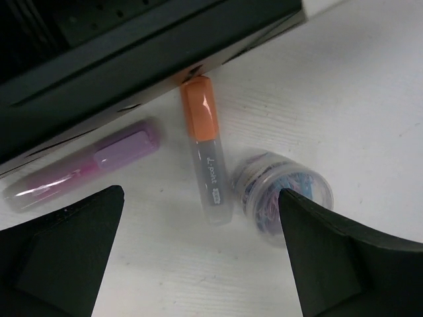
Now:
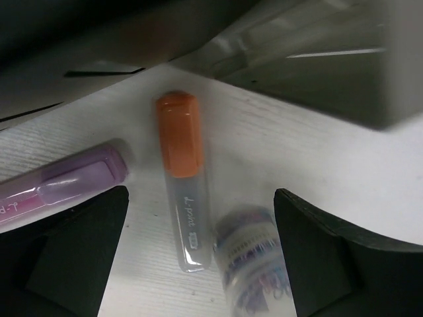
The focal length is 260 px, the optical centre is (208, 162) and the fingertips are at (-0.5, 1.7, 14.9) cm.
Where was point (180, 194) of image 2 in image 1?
[203, 154]
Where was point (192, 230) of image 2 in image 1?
[215, 187]
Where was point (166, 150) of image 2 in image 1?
[191, 119]
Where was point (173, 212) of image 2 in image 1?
[198, 173]
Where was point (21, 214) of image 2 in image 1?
[83, 178]
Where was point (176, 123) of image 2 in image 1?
[196, 97]
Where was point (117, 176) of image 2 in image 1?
[154, 142]
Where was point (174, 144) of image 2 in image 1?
[196, 115]
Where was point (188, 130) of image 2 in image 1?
[206, 102]
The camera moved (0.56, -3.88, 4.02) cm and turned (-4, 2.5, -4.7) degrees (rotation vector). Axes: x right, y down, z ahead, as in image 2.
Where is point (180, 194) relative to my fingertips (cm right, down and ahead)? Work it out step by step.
Same point in image 1: (203, 154)
Lens distortion: small
Without the rotation = (203, 154) rotated by (4, -2.5, 4.7) degrees = (193, 135)
Shift in y = 135 - 194 = -59 px
Pixels from centre = 135 - 162 = -27 px
Depth = (focal length * move down - pixels from centre * move ahead) / shift = (260 * (-3.88) - (-27) * 4.02) / (-59) = (-1008.8 - (-108.54)) / (-59) = -900.26 / (-59) = 15.3 cm
Right of the camera = (x - centre x) * depth / focal length = (180 - 208) * 15.3 / 260 = -1.6 cm
Down from the camera = (y - centre y) * depth / focal length = (194 - 162) * 15.3 / 260 = 1.9 cm
Offset = (right, down, depth) - fingertips = (-1.6, 1.9, 15.3) - (-0.5, 1.7, 14.9) = (-1.1, 0.2, 0.4) cm
Between the fingers? yes
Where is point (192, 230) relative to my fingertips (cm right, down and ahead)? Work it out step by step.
Same point in image 1: (215, 187)
Lens distortion: small
Without the rotation = (215, 187) rotated by (4, -2.5, 4.7) degrees = (202, 169)
Shift in y = 169 - 230 = -61 px
Pixels from centre = 169 - 162 = 7 px
Depth = (focal length * move down - pixels from centre * move ahead) / shift = (260 * (-3.88) - 7 * 4.02) / (-61) = (-1008.8 - 28.14) / (-61) = -1036.94 / (-61) = 17.0 cm
Right of the camera = (x - centre x) * depth / focal length = (192 - 208) * 17.0 / 260 = -1.0 cm
Down from the camera = (y - centre y) * depth / focal length = (230 - 162) * 17.0 / 260 = 4.4 cm
Offset = (right, down, depth) - fingertips = (-1.0, 4.4, 17.0) - (-0.5, 1.7, 14.9) = (-0.5, 2.7, 2.1) cm
Between the fingers? no
